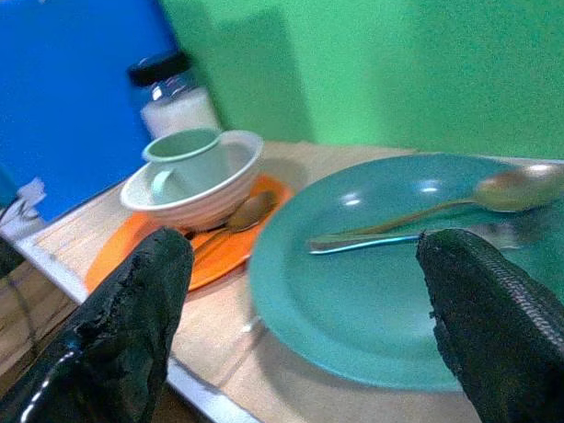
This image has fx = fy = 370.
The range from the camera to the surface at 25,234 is 53.5 cm.
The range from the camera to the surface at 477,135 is 36.9 cm.
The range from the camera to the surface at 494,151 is 36.7 cm.
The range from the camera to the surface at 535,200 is 25.4 cm.
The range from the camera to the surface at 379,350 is 21.5 cm.
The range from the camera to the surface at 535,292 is 6.6 cm.
